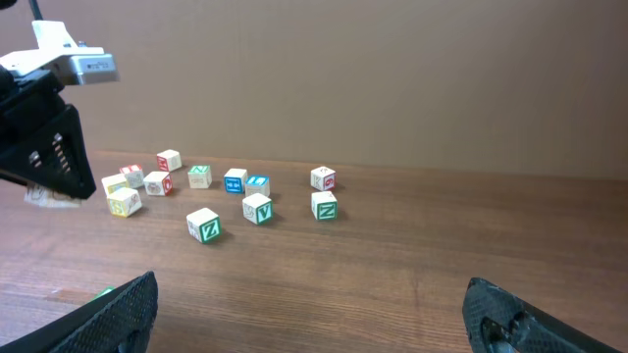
(1) What is the projected distance from the fingertips to the top block at x=321, y=176 along the approach direction?
Solution: Estimated 40.6 centimeters.
(2) How far is it, along the gripper's heading, from the fingertips to the pale cube at x=203, y=220?
Solution: 27.3 centimeters along the approach axis.
(3) How far is the top block at x=321, y=176 laterally from where the fingertips are?
Solution: Close to 1.4 centimeters right.
(4) Does the end effector have to travel left to line up with the pale cube at x=203, y=220? Write 1 for yes and 0 for no.
Solution: 1
